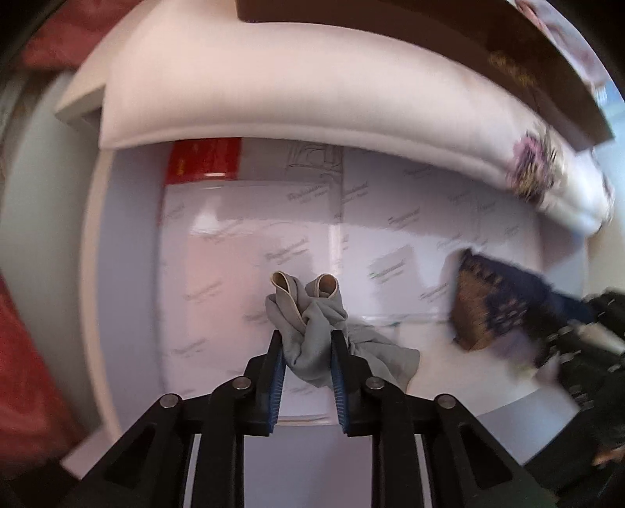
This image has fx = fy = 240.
Q: Camera-to-paper-lined drawer floor at <234, 242> range? In m, please. Round it. Format: JSON
A: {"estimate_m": 0.15}
Q: I need the actual distance from the paper-lined drawer floor at <234, 242> to the red packet at <203, 160>, not the on-screen one. In m, please. Round it. Format: JSON
A: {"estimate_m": 0.07}
Q: Say which is more distant from the camera: the bunched grey cloth at <313, 332> or point <203, 202>. Format: JSON
A: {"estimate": "point <203, 202>"}
